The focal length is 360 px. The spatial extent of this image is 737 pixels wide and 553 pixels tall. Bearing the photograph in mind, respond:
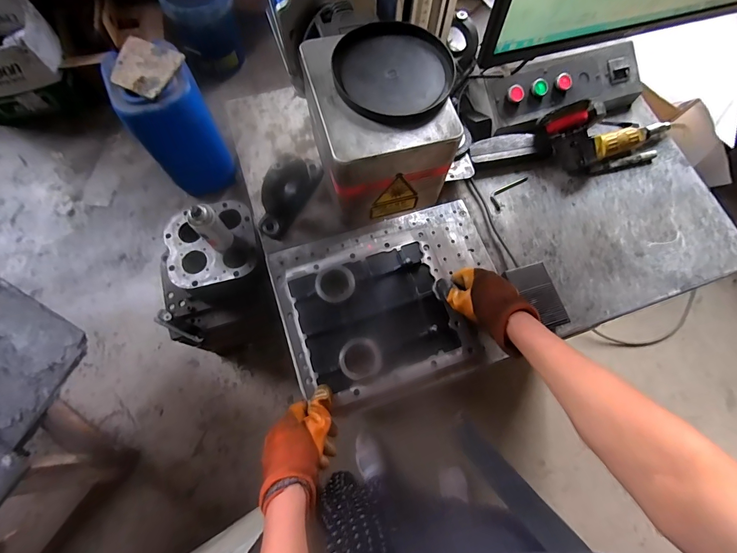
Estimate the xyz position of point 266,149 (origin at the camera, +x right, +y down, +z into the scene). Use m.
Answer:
(-0.182, -0.228, 0.650)

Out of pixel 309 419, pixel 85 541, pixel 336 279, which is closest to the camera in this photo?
pixel 309 419

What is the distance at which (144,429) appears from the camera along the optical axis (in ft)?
3.911

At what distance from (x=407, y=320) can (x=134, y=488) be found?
114.4 centimetres

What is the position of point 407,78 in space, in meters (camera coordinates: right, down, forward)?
(0.030, -0.150, 0.273)

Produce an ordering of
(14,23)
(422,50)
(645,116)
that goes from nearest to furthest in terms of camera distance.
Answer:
(422,50)
(645,116)
(14,23)

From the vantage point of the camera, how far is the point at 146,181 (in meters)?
1.517

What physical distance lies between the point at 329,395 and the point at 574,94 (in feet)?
2.217

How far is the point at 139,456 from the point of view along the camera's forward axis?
1157mm

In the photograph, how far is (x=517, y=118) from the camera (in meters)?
0.641

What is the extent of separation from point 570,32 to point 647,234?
0.374 meters

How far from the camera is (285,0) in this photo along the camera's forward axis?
0.330 meters

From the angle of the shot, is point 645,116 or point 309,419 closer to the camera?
point 309,419

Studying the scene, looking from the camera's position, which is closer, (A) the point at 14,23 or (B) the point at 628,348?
(B) the point at 628,348

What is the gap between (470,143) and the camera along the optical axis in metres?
0.625

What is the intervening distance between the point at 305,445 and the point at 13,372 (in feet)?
2.719

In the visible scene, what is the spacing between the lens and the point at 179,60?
44.05 inches

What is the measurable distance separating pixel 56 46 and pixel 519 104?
1.807m

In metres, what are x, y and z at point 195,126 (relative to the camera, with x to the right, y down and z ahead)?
(-0.567, -0.493, 1.200)

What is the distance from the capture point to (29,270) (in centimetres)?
138.6

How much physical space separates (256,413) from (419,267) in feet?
3.006

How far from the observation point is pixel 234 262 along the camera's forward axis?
36.87 inches

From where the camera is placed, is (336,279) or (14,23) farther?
(14,23)
